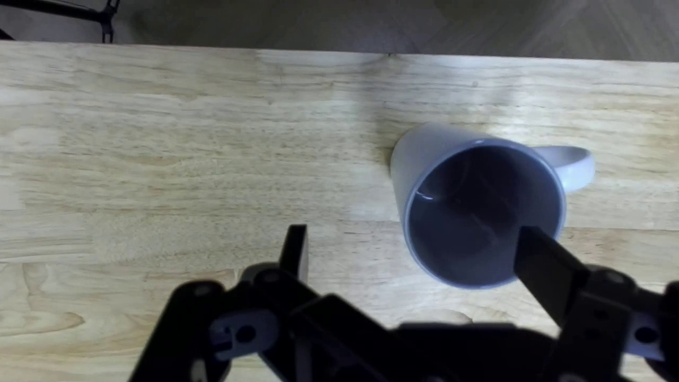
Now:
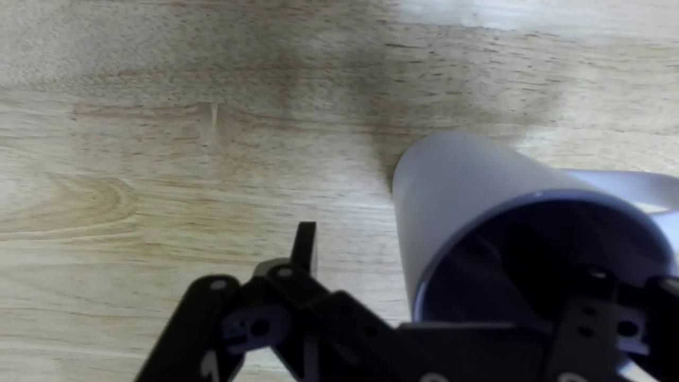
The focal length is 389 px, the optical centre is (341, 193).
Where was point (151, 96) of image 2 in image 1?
[195, 266]
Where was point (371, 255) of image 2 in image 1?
hidden
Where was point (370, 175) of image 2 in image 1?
hidden
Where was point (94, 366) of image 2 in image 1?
out of view
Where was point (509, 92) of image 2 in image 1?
hidden
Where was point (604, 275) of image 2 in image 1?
on the gripper
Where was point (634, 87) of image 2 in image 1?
hidden
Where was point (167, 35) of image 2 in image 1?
[206, 232]
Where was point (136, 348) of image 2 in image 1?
out of view
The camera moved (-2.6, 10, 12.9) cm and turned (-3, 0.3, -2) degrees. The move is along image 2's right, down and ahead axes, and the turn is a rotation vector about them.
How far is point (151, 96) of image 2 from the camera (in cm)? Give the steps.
Same point in image 1: (195, 266)
Lens distortion: small
Corrected for the turn = (195, 266) rotated by (3, -0.3, 2) degrees = (192, 240)
Parallax in y = 240 - 96 = 144 px
Pixels from centre = 240 - 193 = 47 px
Depth = (focal length * move down - pixels from centre * move ahead) / parallax = (389 * 10 - 47 * 12.9) / 144 = (3890 - 606.3) / 144 = 3283.7 / 144 = 22.8 cm
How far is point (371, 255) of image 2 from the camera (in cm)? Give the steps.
Same point in image 1: hidden, so can't triangulate
Depth: about 26.6 cm
